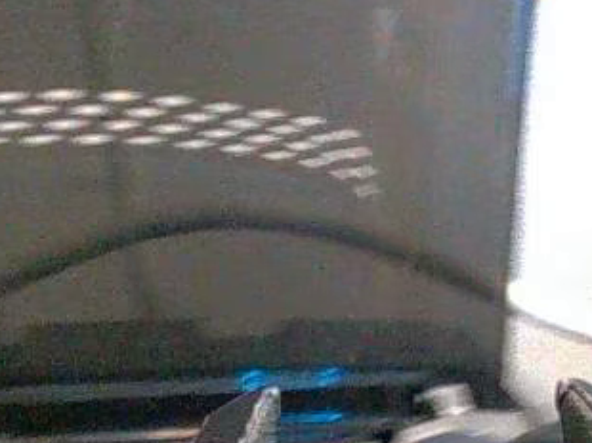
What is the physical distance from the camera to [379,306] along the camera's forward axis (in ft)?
1.33

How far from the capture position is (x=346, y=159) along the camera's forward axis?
0.39 meters

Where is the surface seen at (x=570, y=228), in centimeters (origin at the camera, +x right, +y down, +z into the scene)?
(21.3, 0.6, 60.1)

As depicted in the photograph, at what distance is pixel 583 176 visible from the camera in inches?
23.53

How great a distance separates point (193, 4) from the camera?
353mm

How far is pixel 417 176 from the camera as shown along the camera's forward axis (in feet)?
1.30

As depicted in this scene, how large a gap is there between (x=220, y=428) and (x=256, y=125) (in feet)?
0.95

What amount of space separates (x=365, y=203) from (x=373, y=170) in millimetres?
16

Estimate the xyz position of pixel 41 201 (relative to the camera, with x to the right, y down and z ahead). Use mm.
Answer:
(-115, -8, 355)

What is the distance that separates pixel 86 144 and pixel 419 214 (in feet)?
0.55

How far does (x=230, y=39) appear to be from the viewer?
360 millimetres

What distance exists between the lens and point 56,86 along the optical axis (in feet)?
1.14

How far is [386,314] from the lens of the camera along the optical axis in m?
0.41

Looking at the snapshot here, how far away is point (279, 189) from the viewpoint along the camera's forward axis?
15.09 inches

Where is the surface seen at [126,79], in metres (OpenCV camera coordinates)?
(-0.074, -0.062, 0.353)
